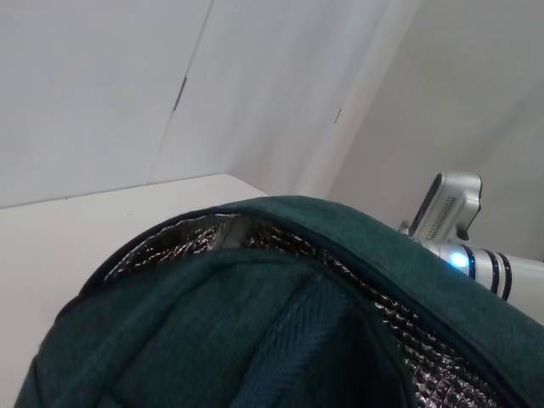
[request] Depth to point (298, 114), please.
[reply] 3.4 feet
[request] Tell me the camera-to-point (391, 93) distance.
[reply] 5.2 feet
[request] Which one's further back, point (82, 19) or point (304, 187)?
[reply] point (304, 187)
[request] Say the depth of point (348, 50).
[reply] 3.6 feet
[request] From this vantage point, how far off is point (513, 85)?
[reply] 4.8 feet
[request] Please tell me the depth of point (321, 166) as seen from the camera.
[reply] 4.7 feet
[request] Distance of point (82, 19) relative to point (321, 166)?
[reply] 3.5 feet
